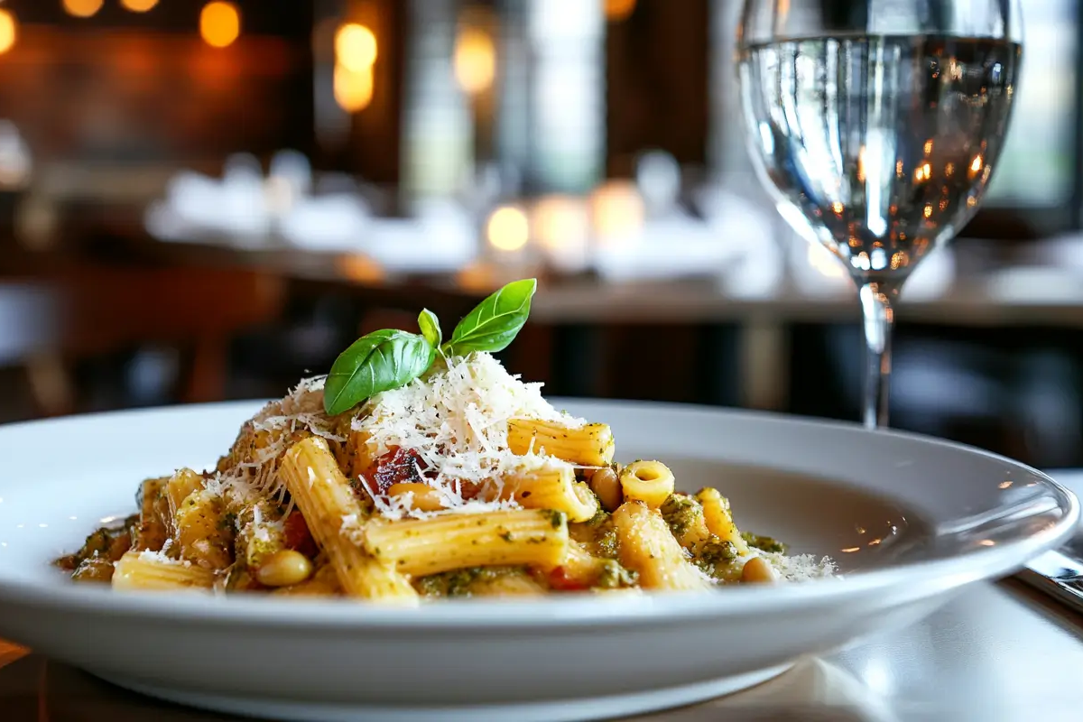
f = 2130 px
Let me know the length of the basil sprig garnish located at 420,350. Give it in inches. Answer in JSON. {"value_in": 2.2}
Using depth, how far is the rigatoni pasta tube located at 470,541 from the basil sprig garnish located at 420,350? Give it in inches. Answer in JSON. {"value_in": 2.9}
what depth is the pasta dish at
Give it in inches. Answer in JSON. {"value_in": 18.5}
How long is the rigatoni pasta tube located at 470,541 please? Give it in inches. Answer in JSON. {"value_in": 1.7}
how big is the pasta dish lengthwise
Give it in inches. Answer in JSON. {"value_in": 7.1}
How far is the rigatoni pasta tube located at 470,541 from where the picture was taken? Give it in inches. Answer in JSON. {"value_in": 17.8}
